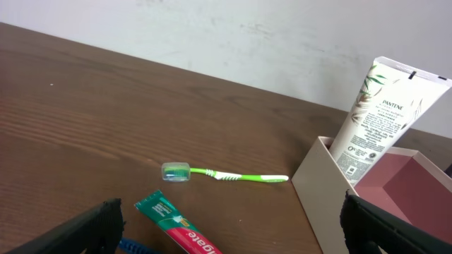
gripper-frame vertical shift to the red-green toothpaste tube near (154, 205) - down 120 mm
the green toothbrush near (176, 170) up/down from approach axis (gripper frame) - down 114 mm
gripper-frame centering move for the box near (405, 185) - right 286 mm and down 173 mm
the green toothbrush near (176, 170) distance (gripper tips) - 224 mm
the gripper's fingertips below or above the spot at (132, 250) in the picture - above
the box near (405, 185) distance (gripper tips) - 399 mm
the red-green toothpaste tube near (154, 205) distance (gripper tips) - 190 mm
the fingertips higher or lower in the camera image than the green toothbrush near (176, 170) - lower
